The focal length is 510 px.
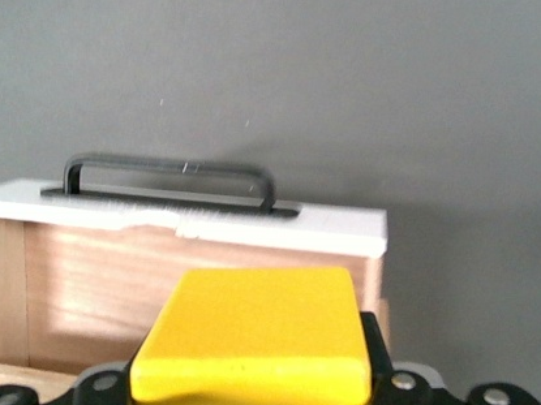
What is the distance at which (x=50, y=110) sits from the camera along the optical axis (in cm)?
54.1

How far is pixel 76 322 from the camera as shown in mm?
448

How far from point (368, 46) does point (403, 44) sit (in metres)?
0.033

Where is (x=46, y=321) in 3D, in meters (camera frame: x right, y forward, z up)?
(-0.195, 0.454, -0.103)

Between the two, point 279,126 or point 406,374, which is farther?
point 279,126

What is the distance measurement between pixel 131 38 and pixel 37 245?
22.1 cm

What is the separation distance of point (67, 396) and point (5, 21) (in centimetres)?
52.2

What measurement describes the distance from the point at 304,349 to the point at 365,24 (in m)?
0.415

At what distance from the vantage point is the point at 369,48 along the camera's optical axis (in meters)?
0.466

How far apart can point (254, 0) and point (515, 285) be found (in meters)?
0.381

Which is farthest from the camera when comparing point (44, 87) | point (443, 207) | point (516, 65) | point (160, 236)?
point (44, 87)

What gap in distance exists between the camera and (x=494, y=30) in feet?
1.450

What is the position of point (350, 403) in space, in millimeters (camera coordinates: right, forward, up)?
(16, 104, -40)

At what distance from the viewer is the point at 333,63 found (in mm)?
476

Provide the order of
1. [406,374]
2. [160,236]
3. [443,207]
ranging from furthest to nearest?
1. [443,207]
2. [160,236]
3. [406,374]

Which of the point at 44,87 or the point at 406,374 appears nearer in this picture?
the point at 406,374

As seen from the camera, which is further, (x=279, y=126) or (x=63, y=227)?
(x=279, y=126)

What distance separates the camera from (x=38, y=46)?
52.6cm

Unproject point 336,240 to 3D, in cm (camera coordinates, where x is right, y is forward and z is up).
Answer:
(4.5, 34.0, -2.5)

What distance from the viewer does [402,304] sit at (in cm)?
52.4

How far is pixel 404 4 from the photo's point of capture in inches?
17.72

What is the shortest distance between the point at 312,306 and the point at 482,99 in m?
0.403

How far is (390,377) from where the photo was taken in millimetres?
120
